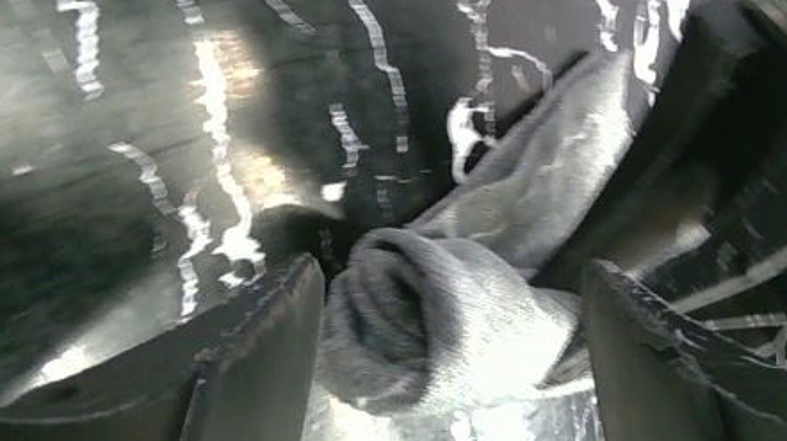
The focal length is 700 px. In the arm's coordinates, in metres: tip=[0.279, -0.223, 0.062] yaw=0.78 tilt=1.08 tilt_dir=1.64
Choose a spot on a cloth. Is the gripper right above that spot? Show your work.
Cloth: pixel (437, 320)
Going straight down, the gripper lands at: (300, 240)
Gap right in the picture: about 0.010 m
Gap up in the picture: about -0.016 m
Picture right, in the arm's axes = (cos(yaw), sin(yaw)) = (cos(0.78), sin(0.78)) = (0.711, 0.703)
Picture up, in the arm's axes = (-sin(yaw), cos(yaw)) = (-0.703, 0.711)
Move = gap right * picture right + gap up * picture up = 0.010 * (0.711, 0.703) + (-0.016) * (-0.703, 0.711) = (0.018, -0.004) m
Target = tip + move = (0.279, -0.223) + (0.018, -0.004) = (0.297, -0.227) m
Length of the move = sqrt(0.018^2 + (-0.004)^2) = 0.018 m
Lined up (within 0.02 m)? 0.018 < 0.02, so yes
